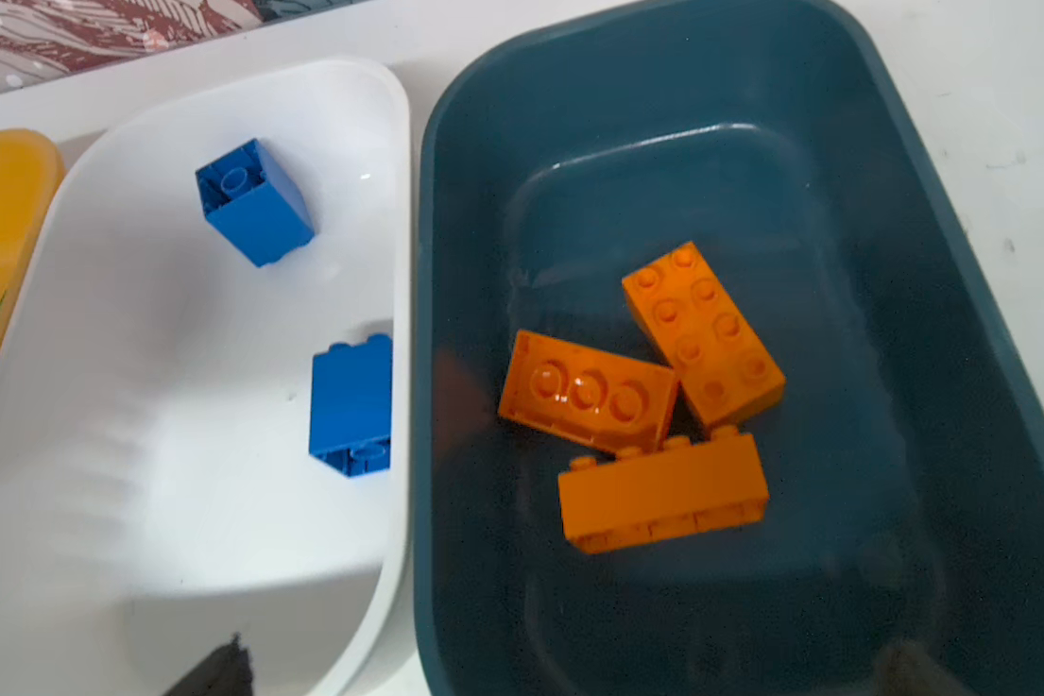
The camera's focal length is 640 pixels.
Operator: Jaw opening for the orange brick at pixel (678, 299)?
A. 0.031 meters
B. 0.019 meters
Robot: A. 0.031 meters
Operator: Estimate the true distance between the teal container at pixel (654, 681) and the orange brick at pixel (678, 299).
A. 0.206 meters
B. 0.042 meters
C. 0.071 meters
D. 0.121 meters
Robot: D. 0.121 meters
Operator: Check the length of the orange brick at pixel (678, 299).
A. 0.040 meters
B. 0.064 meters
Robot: B. 0.064 meters
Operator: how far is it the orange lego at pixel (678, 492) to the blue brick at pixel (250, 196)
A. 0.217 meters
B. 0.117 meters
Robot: A. 0.217 meters
